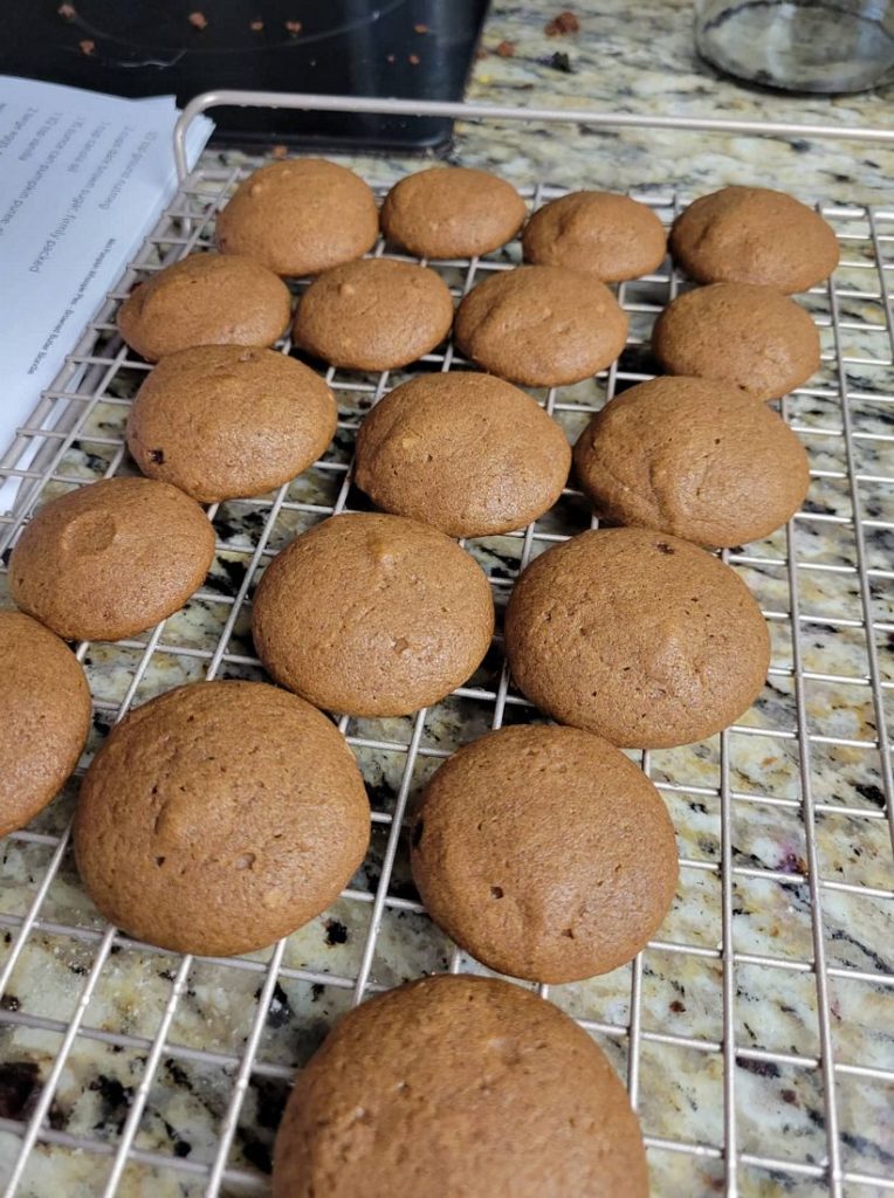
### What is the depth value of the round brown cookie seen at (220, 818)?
13.1in.

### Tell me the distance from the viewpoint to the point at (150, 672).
15.2in.

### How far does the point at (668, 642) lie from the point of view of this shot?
14.4in.

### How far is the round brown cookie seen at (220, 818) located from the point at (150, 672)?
2.6in.

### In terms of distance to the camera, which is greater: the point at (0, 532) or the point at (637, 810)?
The point at (0, 532).

